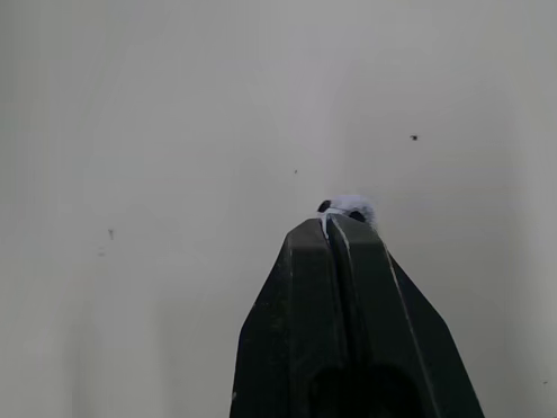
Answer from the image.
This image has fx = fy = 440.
For my depth test, please say which of pixel column 419, row 298 and pixel column 90, row 349 is the farther object. pixel column 90, row 349
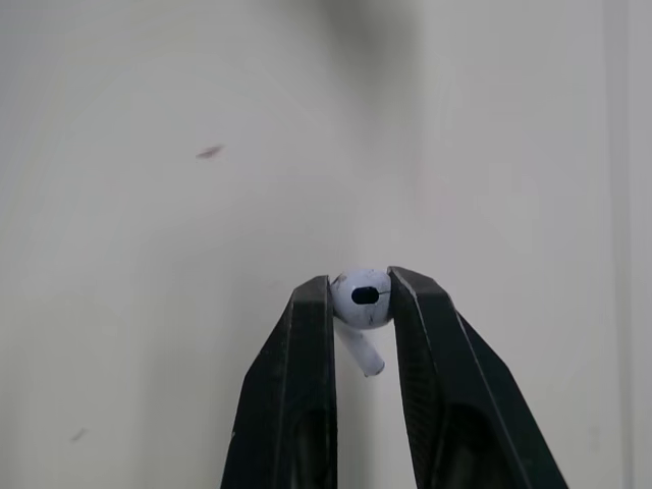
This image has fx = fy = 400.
For my depth test, please say which of the white earbud @ column 362, row 297 and pixel column 301, row 343 is the farther object. the white earbud @ column 362, row 297
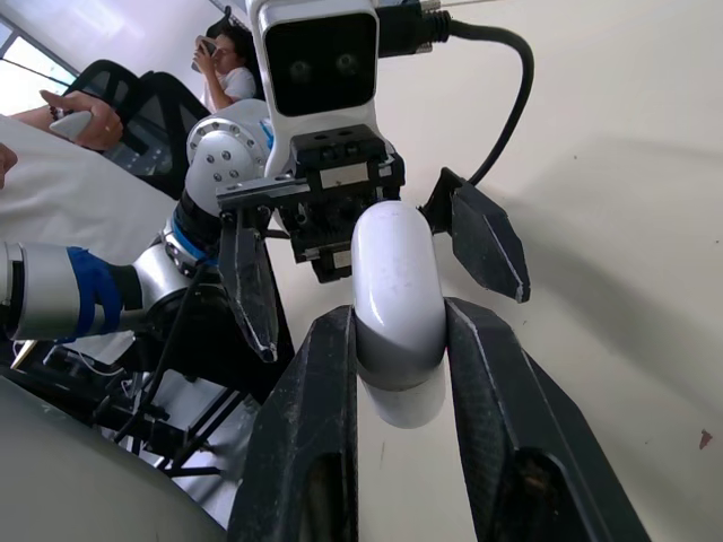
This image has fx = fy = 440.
For my depth test, please say which of the case @ column 394, row 288 and pixel column 651, row 316 is the farther object. pixel column 651, row 316
